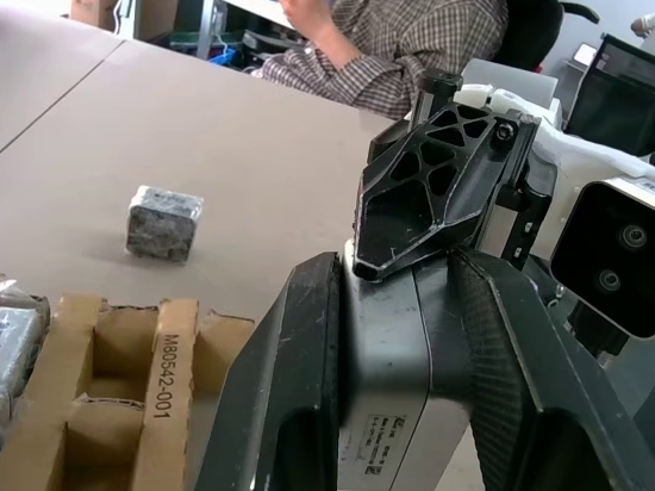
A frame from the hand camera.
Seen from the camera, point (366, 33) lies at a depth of 92.6 cm.
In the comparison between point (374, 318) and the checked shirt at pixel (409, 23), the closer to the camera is point (374, 318).
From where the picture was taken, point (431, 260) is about 9.2 cm away.
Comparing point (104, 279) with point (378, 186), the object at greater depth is point (104, 279).
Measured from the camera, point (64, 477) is 17.6 cm away.
